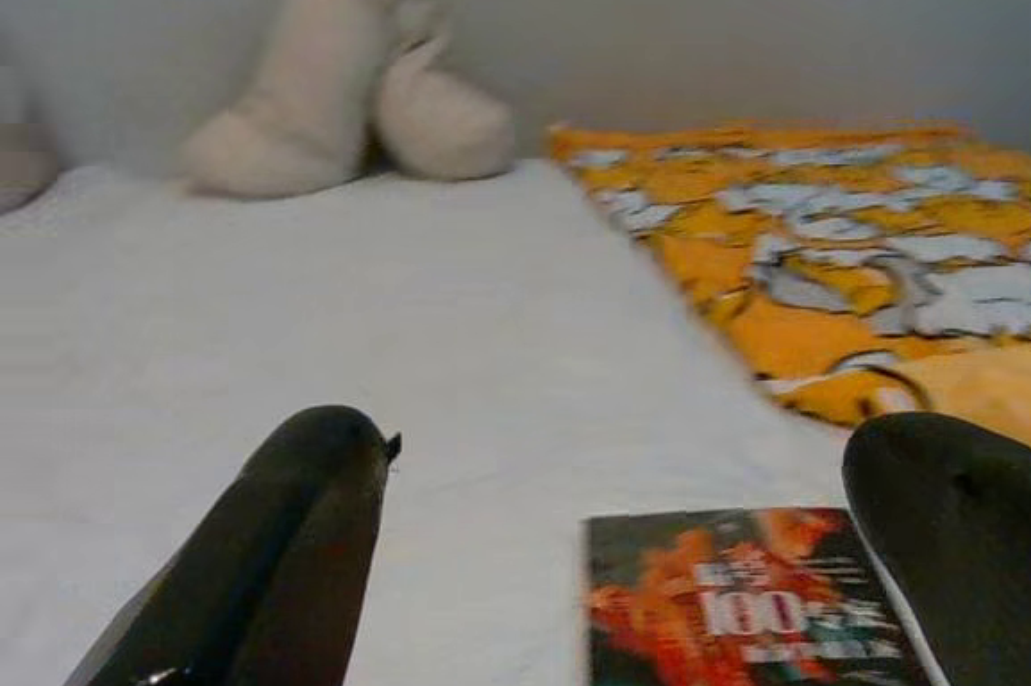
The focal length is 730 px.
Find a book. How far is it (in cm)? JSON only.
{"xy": [760, 683], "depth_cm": 28.4}
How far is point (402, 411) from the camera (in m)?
0.493
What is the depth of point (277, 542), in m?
0.067
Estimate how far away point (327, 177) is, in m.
0.959
